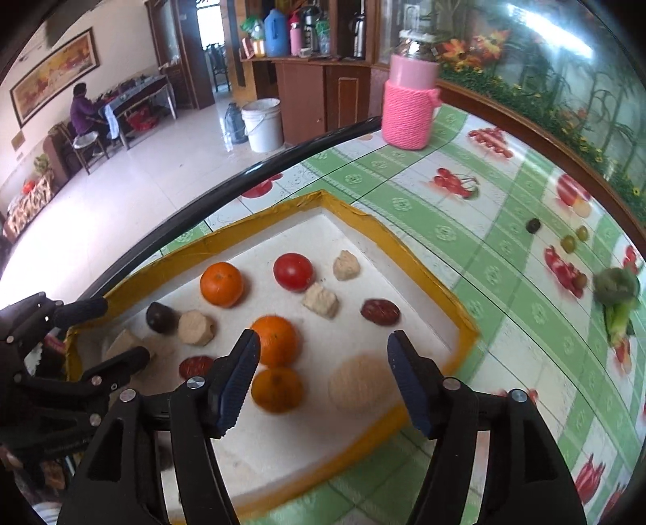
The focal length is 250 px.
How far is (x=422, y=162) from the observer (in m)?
0.311

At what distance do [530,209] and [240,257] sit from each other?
395 mm

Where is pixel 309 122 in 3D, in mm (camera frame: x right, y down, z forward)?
(-68, -898, 1333)

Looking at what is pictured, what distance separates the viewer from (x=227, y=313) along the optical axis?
0.189m

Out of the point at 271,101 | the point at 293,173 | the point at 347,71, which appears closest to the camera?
the point at 293,173

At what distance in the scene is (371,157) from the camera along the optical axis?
316mm

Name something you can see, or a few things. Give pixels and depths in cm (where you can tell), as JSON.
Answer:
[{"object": "pink knit-covered flask", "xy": [410, 105], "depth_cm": 26.7}, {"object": "leafy vegetable", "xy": [618, 295]}, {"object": "red tomato", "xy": [293, 271], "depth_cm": 18.3}]

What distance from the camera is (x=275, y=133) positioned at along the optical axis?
5.268ft

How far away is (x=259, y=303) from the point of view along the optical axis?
0.194 m

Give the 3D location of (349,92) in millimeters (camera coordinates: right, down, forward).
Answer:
(153, -956, 1087)

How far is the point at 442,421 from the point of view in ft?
0.190

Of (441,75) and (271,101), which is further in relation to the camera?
(271,101)

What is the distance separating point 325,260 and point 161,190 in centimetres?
193.2

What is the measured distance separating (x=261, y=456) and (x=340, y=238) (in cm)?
19.2

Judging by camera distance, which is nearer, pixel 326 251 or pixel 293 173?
pixel 326 251

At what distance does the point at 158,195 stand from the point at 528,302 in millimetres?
2061

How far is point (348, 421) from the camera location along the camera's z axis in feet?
0.466

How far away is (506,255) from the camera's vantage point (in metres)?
0.216
